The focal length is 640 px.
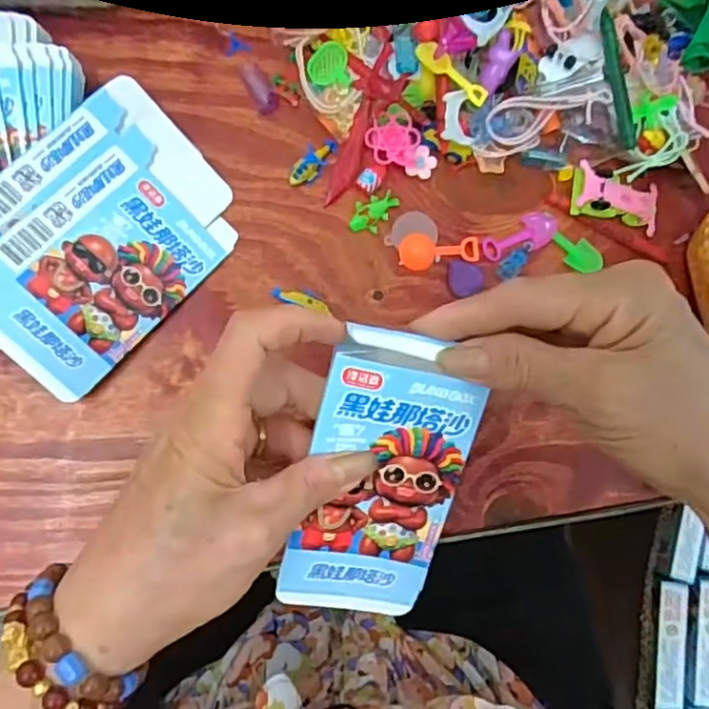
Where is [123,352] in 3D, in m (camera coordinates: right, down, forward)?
(-0.125, -0.001, 0.348)

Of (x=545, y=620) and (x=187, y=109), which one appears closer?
(x=187, y=109)

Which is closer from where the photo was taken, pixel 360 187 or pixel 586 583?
pixel 360 187

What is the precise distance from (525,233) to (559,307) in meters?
0.18

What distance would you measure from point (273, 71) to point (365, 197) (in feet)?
0.31

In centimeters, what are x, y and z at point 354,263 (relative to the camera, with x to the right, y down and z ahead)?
(0.0, -5.4, 38.2)

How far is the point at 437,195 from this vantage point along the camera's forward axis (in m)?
0.39

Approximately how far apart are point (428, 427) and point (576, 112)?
226 mm

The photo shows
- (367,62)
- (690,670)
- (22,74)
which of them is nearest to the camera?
(22,74)

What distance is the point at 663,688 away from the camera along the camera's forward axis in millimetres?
479

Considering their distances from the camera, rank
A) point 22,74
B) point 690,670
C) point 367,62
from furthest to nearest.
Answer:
point 690,670 → point 367,62 → point 22,74

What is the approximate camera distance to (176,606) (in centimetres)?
21.9

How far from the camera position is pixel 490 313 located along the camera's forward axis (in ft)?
0.80

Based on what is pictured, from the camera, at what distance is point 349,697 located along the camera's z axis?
0.35 meters

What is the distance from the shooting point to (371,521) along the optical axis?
11.00 inches

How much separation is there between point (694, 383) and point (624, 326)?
28 mm

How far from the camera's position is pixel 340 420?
260mm

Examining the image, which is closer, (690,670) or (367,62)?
(367,62)

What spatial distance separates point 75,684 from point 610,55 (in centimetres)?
40.9

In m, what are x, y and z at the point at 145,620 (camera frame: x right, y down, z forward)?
(-0.071, 0.090, 0.217)

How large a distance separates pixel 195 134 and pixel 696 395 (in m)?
0.30

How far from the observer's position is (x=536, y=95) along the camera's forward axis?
37.1cm

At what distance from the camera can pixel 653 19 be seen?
0.40 m
